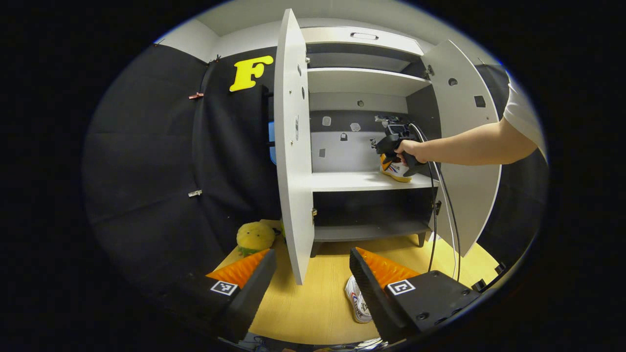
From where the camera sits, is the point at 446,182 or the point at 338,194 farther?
the point at 338,194

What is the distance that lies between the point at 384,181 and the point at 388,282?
46.2cm

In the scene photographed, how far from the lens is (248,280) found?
8.3cm

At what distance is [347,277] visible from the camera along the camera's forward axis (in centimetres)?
39.0

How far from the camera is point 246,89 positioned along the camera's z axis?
2.398ft

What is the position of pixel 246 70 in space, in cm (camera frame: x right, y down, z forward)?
(-41.2, -76.2, 70.0)

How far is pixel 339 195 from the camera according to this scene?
2.316ft

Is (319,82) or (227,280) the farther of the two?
(319,82)

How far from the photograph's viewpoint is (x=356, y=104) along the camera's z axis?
637 mm

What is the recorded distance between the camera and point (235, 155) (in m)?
0.819

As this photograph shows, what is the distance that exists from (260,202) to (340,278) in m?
0.655

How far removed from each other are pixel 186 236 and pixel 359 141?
117.6 cm

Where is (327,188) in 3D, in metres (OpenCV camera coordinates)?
(0.046, 0.039, 0.456)

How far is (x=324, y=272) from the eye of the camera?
0.426m

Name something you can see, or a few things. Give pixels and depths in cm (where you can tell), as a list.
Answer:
- wooden floor (318, 303)
- yellow plush toy (254, 237): 53.1 cm
- white shoe cabinet (362, 80): 48.3 cm

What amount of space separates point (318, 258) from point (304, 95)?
1.975 ft

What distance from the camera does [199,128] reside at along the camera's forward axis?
0.752m

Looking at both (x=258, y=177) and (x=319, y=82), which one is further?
(x=258, y=177)
